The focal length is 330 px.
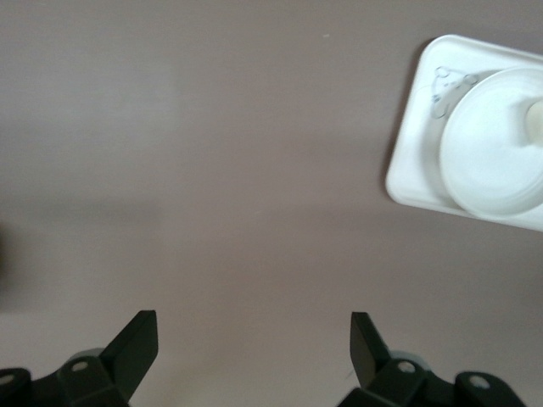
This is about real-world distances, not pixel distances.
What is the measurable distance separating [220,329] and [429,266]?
33.5cm

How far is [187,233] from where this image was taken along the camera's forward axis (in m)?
0.47

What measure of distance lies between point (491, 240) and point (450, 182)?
0.395 ft

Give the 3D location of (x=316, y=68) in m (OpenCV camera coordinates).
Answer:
(0.054, -0.180, 0.424)

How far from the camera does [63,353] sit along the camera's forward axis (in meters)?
0.50

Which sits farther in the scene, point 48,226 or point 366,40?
point 48,226

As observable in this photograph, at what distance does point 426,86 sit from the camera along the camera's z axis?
0.43m

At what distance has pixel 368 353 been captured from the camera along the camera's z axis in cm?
11.7

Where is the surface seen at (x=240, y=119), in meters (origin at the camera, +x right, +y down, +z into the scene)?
(-0.044, -0.115, 0.434)

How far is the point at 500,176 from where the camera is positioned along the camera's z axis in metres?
0.47

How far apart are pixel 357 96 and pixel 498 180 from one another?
0.786 ft

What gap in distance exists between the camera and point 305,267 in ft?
1.60

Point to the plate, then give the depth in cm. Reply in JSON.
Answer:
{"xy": [484, 153], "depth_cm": 45.8}

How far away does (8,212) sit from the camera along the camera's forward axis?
0.45m

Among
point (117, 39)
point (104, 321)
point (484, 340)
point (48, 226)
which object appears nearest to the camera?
point (117, 39)

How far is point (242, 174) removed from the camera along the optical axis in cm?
45.1

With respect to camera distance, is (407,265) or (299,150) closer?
(299,150)

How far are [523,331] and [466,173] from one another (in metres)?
0.30
